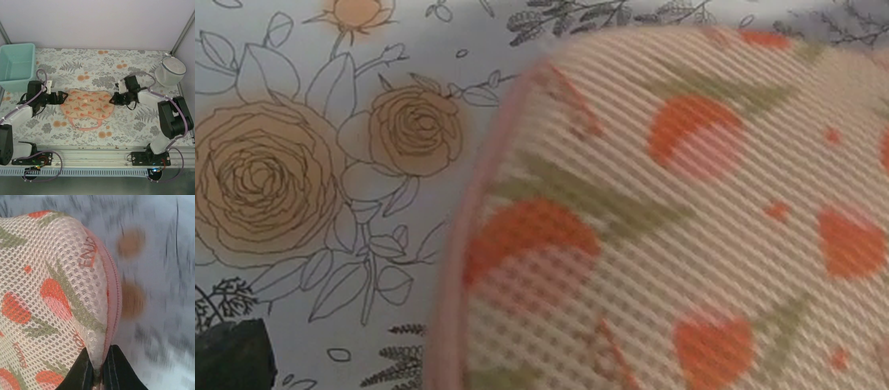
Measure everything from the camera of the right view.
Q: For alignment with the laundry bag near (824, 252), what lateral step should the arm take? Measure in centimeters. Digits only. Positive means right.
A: 5.7
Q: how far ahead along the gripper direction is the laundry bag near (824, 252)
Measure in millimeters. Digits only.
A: 66
